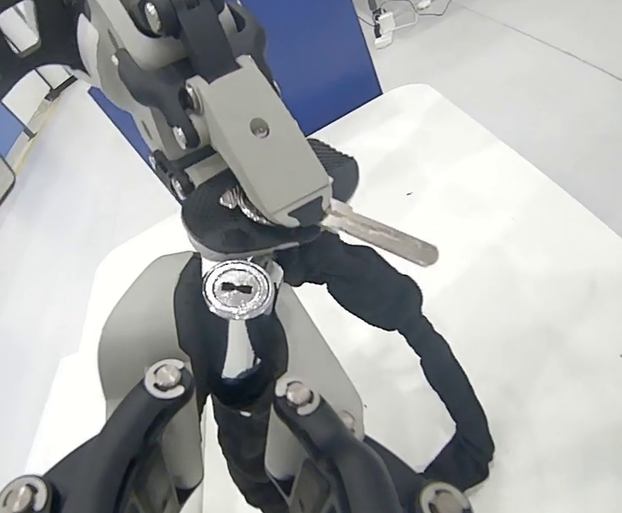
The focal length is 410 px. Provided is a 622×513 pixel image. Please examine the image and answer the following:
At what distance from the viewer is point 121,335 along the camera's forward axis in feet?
0.29

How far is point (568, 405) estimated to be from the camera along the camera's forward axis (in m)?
0.29

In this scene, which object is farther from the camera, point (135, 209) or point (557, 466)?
point (135, 209)

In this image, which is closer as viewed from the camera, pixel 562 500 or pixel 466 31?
pixel 562 500

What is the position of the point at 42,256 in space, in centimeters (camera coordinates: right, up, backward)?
(-164.4, 1.7, -226.2)

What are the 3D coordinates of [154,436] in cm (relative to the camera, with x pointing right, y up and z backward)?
(-2.8, -3.3, -6.9)

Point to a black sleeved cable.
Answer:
[433,363]

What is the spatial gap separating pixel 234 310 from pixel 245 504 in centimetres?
28.1

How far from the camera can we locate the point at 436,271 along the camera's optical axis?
1.309 ft

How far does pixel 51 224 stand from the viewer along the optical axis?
2516mm

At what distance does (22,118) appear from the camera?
4.56m

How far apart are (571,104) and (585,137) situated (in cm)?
16.6

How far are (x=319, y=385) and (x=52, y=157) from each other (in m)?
4.40

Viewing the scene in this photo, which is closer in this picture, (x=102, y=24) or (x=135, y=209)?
(x=102, y=24)

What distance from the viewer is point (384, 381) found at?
34.4cm

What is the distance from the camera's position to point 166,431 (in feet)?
0.23

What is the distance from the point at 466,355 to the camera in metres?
0.34

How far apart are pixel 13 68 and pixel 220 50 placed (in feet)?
0.35

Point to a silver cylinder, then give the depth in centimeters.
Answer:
(240, 286), 10.9 centimeters
